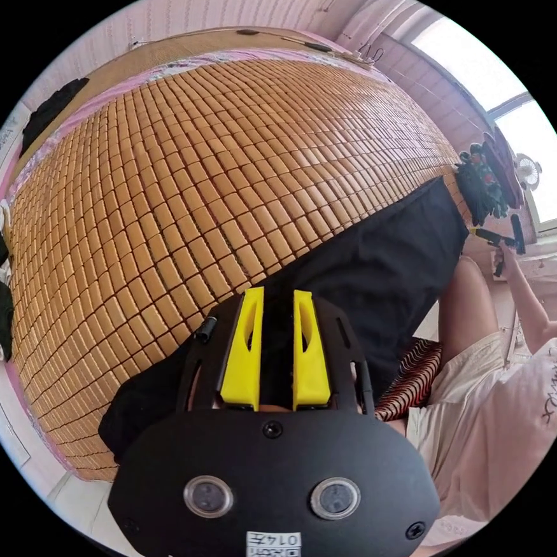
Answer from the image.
**Estimate the distance from the camera to the spot at pixel (335, 181). Answer in centimetres.**
32.2

**Estimate the distance from the camera to the spot at pixel (197, 280). Answer in centimetres.**
24.1

**Estimate the distance from the camera to the spot at pixel (298, 255). Answer in centimetres.**
28.2

**Estimate the distance from the camera to the spot at pixel (245, 217). Answer in centimetres.**
27.0

**Estimate the distance from the camera to the spot at pixel (192, 256). Answer in centimetres.**
24.4

